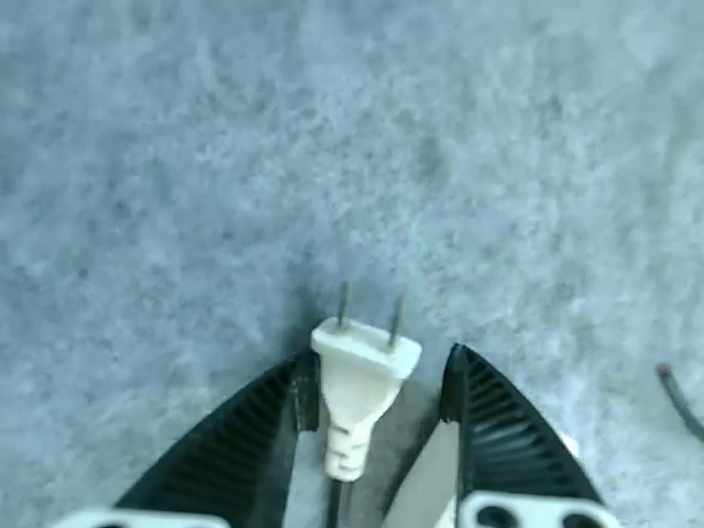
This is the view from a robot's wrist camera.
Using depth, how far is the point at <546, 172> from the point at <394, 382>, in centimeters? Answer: around 7.0 centimeters
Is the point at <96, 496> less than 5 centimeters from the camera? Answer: no
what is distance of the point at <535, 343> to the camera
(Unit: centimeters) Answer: around 14.0 centimeters
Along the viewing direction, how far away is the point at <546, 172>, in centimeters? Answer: around 13.3 centimeters
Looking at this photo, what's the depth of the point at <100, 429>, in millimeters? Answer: around 110 millimeters
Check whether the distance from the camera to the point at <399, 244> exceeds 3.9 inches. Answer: yes
